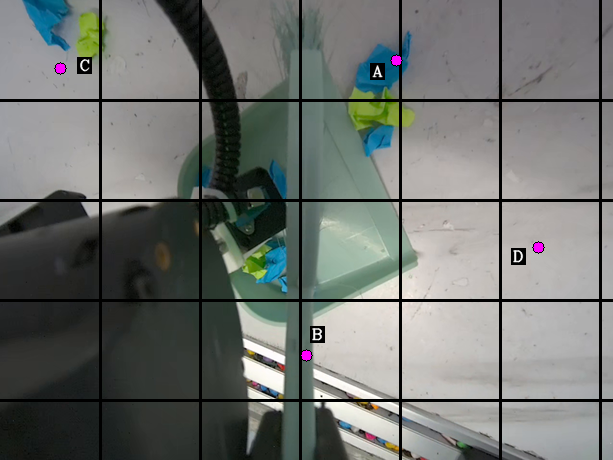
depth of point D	22 centimetres
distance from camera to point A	21 centimetres
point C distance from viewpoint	26 centimetres
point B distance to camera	8 centimetres
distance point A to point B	18 centimetres
